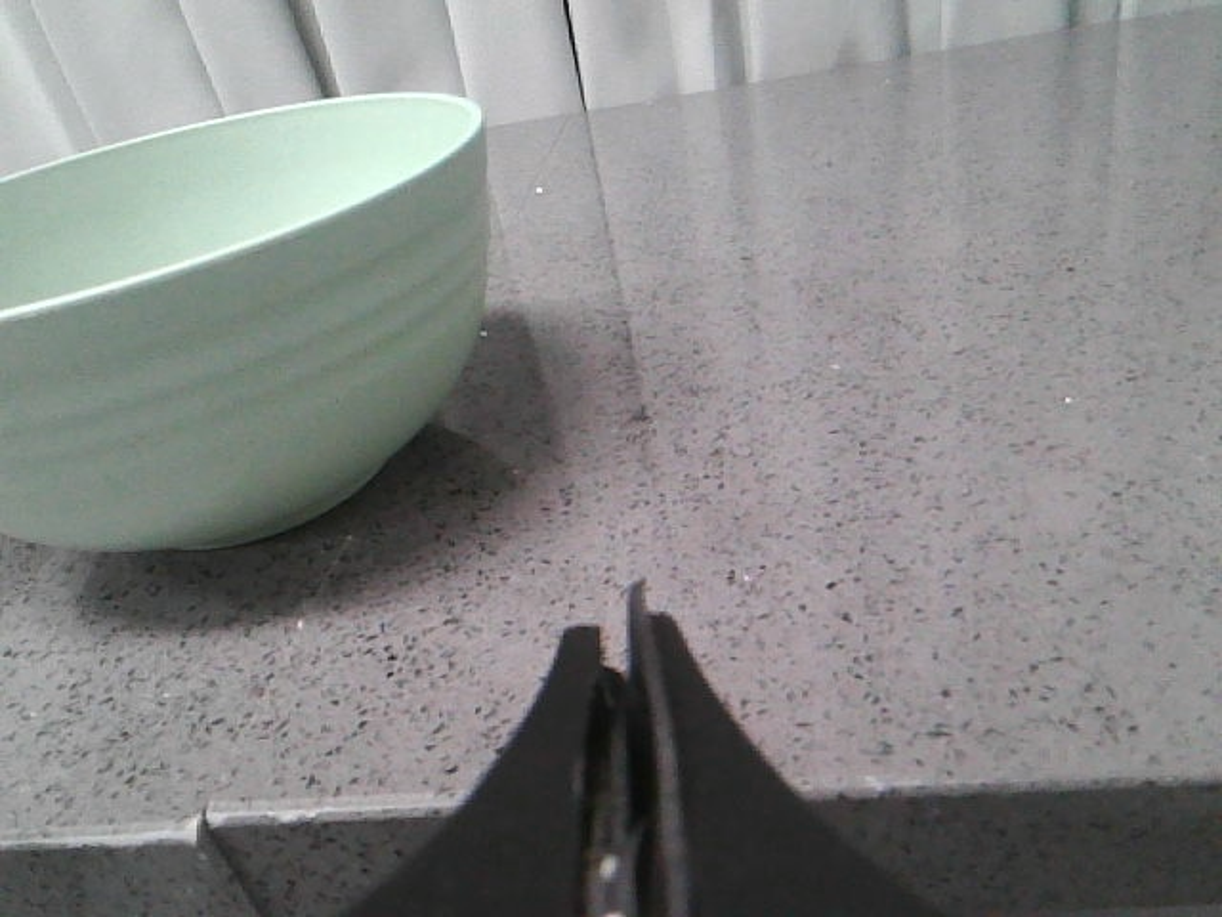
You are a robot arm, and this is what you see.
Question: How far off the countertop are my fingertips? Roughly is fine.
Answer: 7 cm.

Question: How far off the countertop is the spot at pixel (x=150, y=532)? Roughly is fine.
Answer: 3 cm.

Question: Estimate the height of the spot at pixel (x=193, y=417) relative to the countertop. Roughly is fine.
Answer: 6 cm.

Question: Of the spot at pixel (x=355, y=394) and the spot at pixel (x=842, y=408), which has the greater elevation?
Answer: The spot at pixel (x=355, y=394).

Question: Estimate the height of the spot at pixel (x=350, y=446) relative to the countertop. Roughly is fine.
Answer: 4 cm.

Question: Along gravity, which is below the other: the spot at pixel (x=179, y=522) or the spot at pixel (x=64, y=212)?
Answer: The spot at pixel (x=179, y=522).

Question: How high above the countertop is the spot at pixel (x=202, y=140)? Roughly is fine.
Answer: 9 cm.

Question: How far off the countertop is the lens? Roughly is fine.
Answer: 15 cm.

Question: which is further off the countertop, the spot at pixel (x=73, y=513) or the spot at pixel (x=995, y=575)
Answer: The spot at pixel (x=73, y=513).

